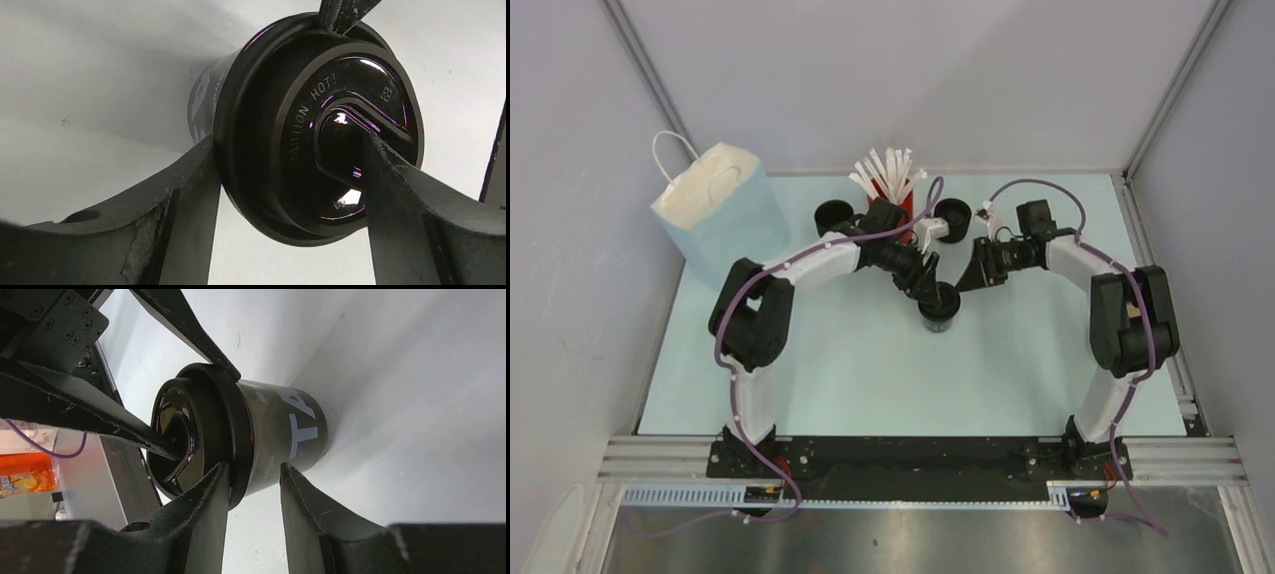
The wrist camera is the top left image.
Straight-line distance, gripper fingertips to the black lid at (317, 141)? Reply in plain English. Straight-line range from the fingertips to the black lid at (317, 141): 1.7 cm.
